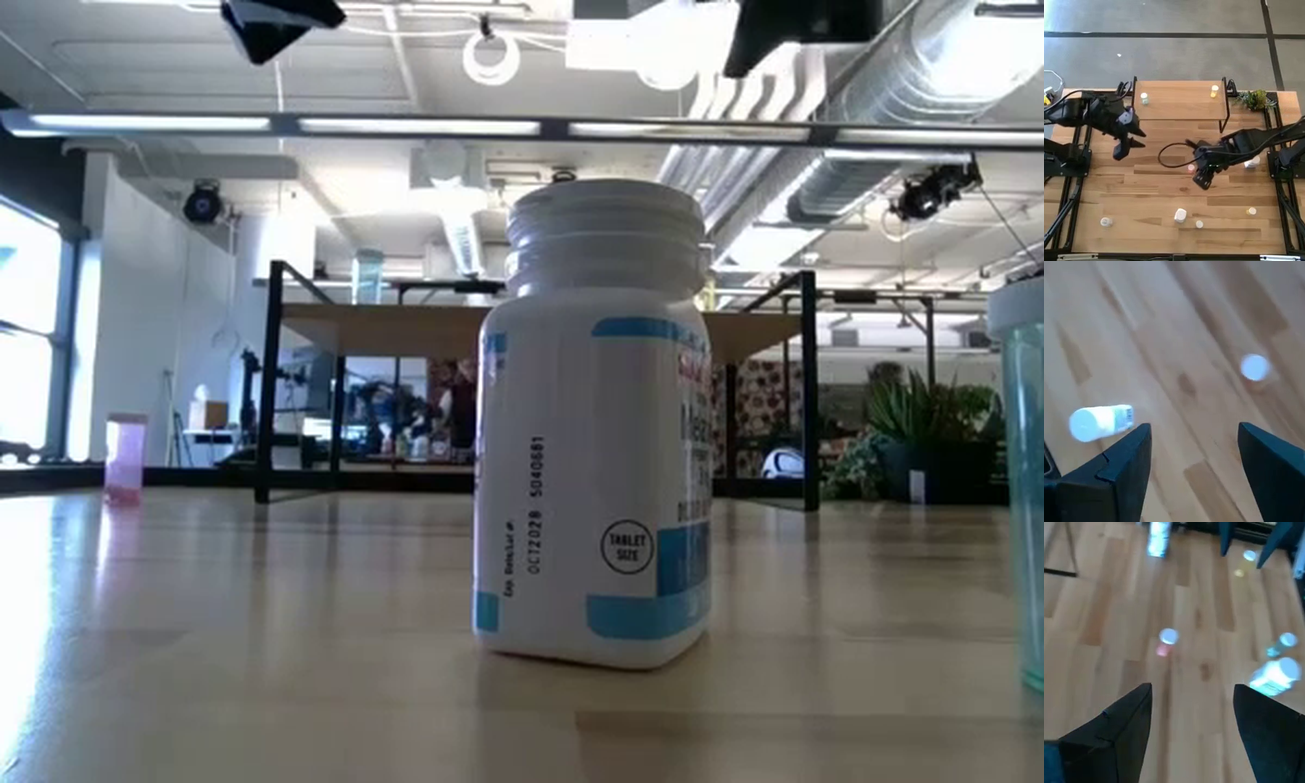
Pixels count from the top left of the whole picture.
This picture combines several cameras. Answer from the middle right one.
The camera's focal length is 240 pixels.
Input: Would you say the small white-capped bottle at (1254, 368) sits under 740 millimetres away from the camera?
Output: yep
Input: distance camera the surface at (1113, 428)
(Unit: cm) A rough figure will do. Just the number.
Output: 29
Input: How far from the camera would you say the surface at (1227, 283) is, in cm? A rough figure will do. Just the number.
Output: 31
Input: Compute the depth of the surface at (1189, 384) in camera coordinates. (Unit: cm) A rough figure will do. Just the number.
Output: 32
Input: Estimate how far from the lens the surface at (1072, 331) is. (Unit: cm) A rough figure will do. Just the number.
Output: 37
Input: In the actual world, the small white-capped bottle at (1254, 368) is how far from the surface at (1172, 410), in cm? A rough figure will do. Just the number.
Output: 12
